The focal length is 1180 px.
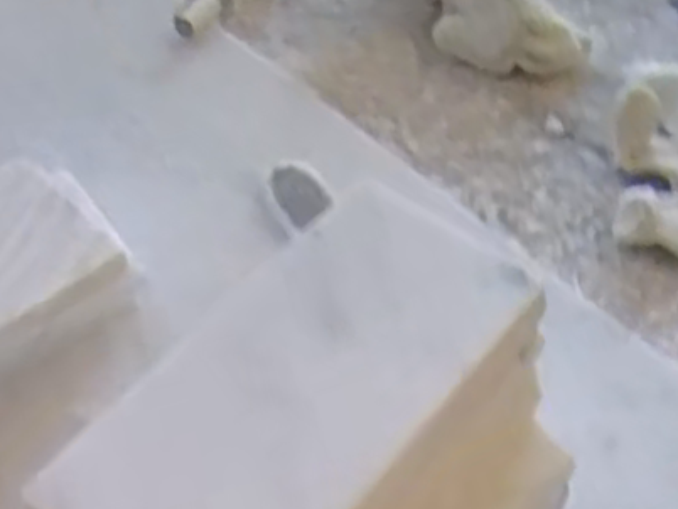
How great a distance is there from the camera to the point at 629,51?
65.9 cm

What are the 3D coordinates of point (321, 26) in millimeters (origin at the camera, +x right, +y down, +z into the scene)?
(-10, -130, 673)

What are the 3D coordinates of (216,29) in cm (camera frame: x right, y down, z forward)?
(-6.7, -12.4, 65.7)

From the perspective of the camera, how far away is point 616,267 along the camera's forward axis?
560 millimetres

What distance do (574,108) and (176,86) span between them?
214 mm

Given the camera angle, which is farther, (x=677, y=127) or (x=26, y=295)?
(x=677, y=127)

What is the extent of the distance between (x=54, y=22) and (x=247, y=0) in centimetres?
10.6

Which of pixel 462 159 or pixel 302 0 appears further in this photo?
pixel 302 0

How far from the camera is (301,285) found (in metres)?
0.380

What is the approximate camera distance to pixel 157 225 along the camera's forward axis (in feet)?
1.927

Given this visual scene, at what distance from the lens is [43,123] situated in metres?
0.628

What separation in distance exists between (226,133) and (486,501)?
279 millimetres

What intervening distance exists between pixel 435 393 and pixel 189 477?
0.243 ft

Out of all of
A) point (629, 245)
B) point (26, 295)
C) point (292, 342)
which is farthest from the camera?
point (629, 245)

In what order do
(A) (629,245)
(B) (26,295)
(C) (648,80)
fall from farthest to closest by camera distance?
(C) (648,80) → (A) (629,245) → (B) (26,295)

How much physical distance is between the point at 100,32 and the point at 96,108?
0.053 meters

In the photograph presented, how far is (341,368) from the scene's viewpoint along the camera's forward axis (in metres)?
0.357

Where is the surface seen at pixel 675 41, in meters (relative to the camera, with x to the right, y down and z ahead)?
(0.194, -0.123, 0.663)

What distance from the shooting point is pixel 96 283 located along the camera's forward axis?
496 millimetres

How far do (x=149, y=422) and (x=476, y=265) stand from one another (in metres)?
0.111

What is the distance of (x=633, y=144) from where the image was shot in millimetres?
594

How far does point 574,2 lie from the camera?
2.268 ft

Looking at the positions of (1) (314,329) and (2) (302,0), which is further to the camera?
(2) (302,0)
